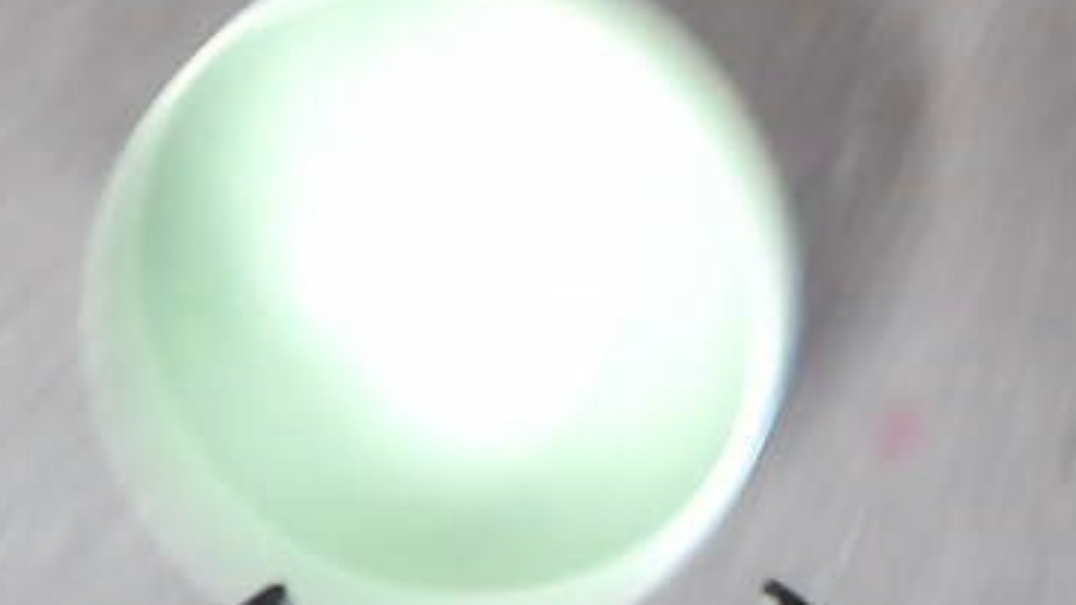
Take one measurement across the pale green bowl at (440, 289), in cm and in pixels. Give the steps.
Actual size ~ 13.6 cm
Opposite edges: (193, 58), (685, 551)
Size in the image = sqrt((685 - 193)**2 + (551 - 58)**2) = 697 px
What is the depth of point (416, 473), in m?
0.311
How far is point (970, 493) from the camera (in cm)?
30.5
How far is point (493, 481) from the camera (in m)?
0.310
